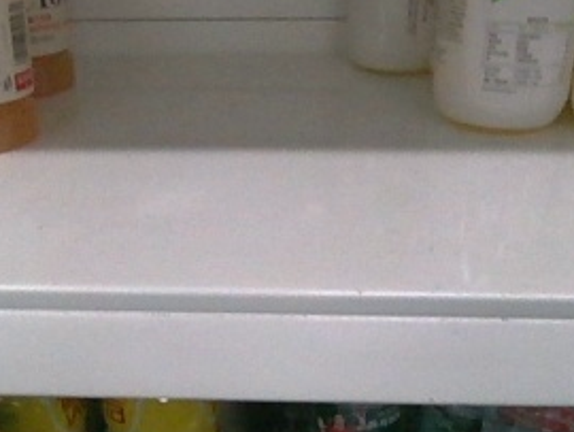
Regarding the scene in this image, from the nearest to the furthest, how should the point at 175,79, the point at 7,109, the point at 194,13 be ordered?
the point at 7,109 < the point at 175,79 < the point at 194,13

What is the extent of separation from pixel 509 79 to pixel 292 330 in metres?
0.199

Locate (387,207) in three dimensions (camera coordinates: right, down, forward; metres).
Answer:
(0.039, -0.003, 0.343)

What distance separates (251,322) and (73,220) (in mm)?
95

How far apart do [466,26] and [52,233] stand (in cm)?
21.8

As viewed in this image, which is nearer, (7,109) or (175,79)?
(7,109)

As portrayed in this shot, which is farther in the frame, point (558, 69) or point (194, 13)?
point (194, 13)

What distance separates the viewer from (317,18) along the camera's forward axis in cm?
57.6

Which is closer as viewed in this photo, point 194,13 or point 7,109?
point 7,109

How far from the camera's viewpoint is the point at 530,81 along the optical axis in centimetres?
41.3

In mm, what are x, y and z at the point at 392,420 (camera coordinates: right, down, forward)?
(67, 131, 539)

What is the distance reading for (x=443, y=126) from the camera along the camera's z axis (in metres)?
0.444

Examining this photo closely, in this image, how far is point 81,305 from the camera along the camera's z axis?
27.4 cm

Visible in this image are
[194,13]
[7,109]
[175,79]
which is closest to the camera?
[7,109]

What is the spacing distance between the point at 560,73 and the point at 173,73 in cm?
23.0

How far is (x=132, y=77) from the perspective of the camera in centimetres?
52.0

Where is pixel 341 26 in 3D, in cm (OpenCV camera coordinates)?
(3.4, -12.4, 58.0)

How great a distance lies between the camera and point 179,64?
0.549 meters

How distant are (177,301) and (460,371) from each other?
0.095 meters

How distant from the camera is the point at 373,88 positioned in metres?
0.508

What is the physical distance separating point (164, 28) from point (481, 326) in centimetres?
37.2

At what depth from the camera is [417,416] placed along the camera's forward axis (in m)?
0.563

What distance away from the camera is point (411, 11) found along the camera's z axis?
511 mm
